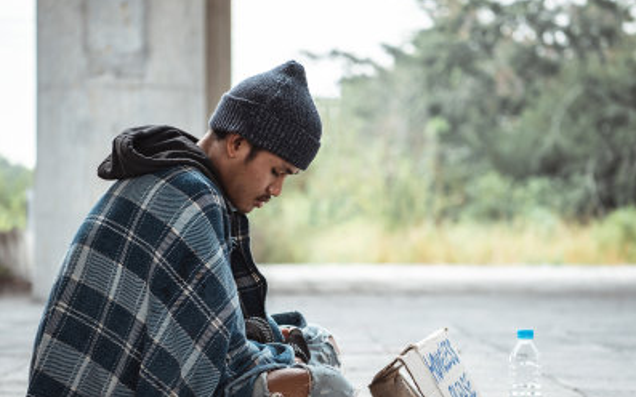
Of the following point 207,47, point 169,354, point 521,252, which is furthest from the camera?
point 521,252

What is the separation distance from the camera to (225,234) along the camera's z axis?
3.15 meters

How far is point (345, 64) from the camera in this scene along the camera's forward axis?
19.3m

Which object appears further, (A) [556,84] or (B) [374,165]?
(A) [556,84]

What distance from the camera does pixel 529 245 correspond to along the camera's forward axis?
1406 cm

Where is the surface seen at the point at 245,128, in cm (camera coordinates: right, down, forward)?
(-21, -21, 320)

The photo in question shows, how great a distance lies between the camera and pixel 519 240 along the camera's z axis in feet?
46.8

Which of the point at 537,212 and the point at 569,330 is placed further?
the point at 537,212

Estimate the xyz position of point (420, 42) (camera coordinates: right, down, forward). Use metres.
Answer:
(1.92, -2.92, 20.23)

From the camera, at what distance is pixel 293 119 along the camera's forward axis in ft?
10.6

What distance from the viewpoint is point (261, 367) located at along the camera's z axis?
3.05 meters

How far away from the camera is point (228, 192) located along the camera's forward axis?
330 cm

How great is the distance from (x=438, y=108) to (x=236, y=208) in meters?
17.0

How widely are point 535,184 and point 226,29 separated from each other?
8.38 meters

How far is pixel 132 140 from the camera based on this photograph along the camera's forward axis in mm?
3170

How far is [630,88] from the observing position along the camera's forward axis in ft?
61.9

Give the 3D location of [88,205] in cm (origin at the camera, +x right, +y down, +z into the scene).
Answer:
(-210, 7, 992)

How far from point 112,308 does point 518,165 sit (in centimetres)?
1692

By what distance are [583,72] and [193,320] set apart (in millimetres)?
17255

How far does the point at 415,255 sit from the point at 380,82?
6751 mm

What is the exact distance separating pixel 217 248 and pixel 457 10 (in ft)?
58.2

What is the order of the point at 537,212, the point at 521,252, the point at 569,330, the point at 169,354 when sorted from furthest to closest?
the point at 537,212, the point at 521,252, the point at 569,330, the point at 169,354
